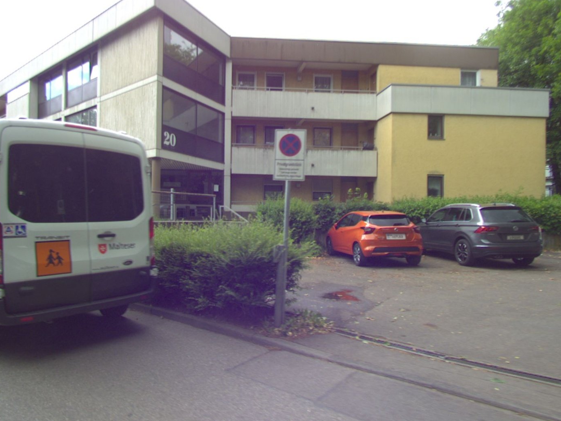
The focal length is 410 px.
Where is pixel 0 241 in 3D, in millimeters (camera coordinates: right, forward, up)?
(-2419, 3295, -267)

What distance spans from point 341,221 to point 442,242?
297 centimetres

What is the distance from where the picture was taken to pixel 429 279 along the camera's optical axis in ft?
30.0

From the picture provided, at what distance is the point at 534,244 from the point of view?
10619 mm

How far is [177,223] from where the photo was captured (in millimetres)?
4552

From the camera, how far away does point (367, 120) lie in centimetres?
2044

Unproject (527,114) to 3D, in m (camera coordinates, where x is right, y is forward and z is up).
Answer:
(11.38, 19.94, 4.33)

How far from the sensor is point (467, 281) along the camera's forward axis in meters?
8.84

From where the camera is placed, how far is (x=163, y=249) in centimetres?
431

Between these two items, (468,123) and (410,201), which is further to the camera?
(468,123)

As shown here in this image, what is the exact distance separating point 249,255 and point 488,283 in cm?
598

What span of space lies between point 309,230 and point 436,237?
3.82 metres

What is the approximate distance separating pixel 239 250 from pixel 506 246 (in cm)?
826

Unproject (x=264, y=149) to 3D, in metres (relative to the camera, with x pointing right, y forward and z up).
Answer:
(-0.80, 19.49, 2.87)

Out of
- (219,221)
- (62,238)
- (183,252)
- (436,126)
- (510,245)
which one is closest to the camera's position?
(62,238)

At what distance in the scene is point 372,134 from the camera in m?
21.6

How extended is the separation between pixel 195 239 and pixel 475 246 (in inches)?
326

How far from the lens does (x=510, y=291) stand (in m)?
7.84

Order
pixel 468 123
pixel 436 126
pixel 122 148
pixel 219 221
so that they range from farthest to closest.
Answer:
pixel 436 126 > pixel 468 123 > pixel 219 221 > pixel 122 148

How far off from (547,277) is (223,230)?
25.3 ft

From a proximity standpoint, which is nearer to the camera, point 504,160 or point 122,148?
point 122,148

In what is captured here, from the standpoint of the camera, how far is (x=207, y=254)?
524 cm
